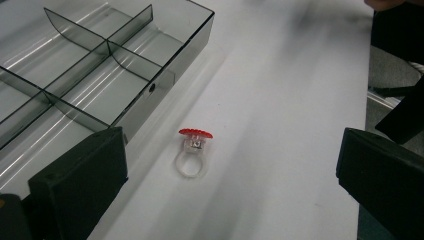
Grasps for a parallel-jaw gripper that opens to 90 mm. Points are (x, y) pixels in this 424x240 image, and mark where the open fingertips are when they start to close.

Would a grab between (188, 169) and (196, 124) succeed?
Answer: Yes

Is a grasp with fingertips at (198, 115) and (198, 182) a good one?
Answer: Yes

